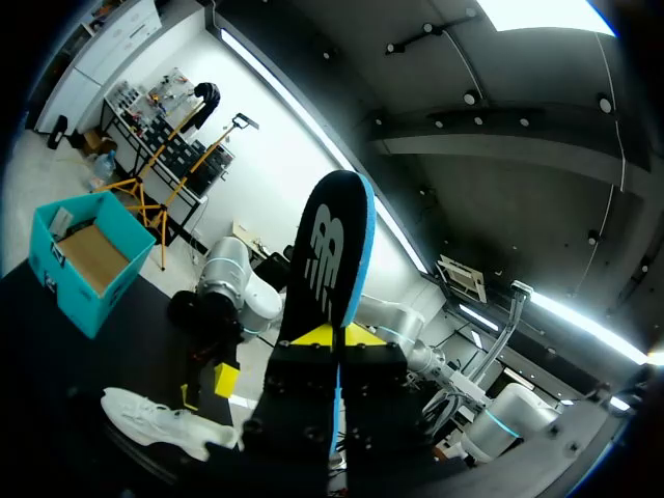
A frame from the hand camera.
the surface at (452, 293) depth (from camera)	5.1 meters
the surface at (490, 316) z-depth	4.0 meters
camera depth of the surface at (371, 157)	3.5 meters
distance between the surface at (371, 157) and the insole at (332, 260)	3.7 meters
